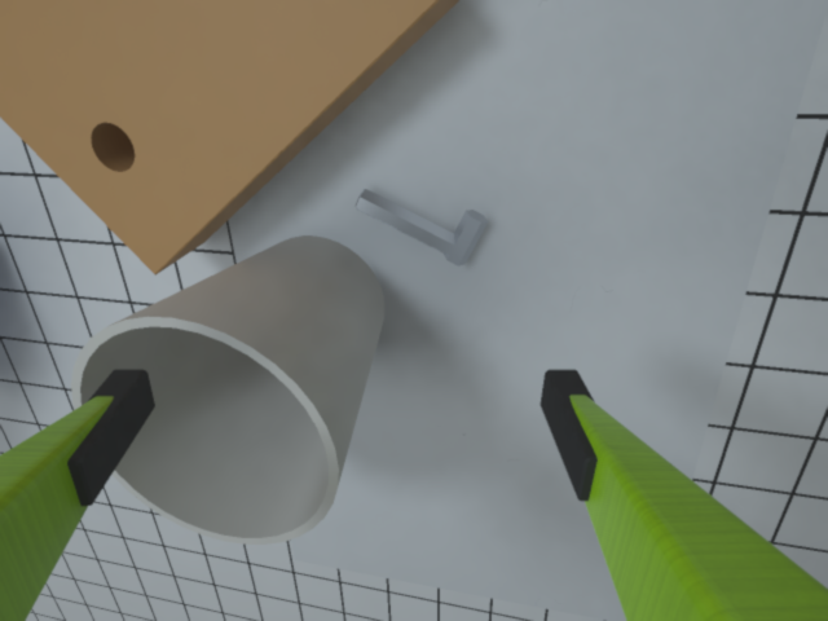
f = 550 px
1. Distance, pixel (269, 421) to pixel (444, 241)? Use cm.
10.0 cm
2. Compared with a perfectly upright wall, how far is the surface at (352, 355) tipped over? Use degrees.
8 deg
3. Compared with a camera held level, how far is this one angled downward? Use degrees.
59 deg
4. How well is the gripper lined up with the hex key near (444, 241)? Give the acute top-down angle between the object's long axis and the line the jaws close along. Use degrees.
22 deg
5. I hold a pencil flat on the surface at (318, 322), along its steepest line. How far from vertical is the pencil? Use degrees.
8 deg
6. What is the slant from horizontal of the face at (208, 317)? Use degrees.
82 deg
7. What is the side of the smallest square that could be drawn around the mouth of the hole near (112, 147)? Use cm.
1.7 cm
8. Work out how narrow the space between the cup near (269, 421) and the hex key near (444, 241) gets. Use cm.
1.8 cm
